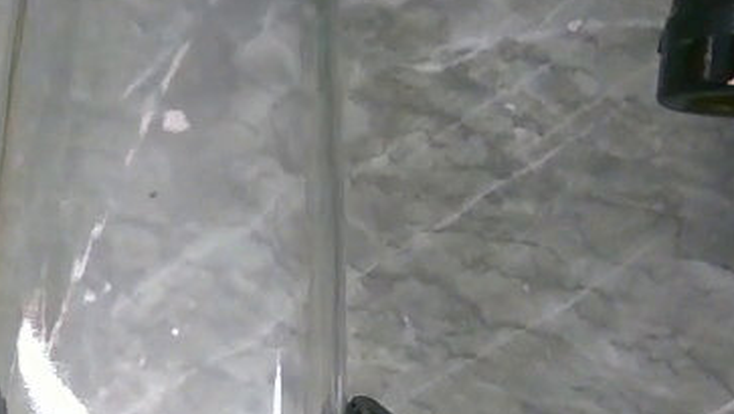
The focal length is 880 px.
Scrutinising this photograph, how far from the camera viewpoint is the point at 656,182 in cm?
23.2

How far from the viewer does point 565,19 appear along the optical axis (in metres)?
0.237

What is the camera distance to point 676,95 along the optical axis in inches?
7.21

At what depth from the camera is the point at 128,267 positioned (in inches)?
5.61

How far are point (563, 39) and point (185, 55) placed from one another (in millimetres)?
111

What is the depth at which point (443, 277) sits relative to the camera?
237mm

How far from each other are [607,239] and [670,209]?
0.016 m

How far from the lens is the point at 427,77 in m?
0.242

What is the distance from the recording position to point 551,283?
0.766 feet

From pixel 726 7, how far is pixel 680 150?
0.062m

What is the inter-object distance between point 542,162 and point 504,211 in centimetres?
1.5

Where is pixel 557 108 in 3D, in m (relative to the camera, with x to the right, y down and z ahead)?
(0.046, -0.024, 0.236)

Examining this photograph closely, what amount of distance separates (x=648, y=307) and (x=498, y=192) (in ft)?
0.150

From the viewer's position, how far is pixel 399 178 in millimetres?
241

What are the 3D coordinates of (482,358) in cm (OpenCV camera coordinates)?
(2.9, 4.0, 23.4)

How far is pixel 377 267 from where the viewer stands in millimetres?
240

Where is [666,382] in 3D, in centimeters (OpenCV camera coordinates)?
(7.2, 4.4, 22.8)

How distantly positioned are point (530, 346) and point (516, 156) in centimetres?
4.9
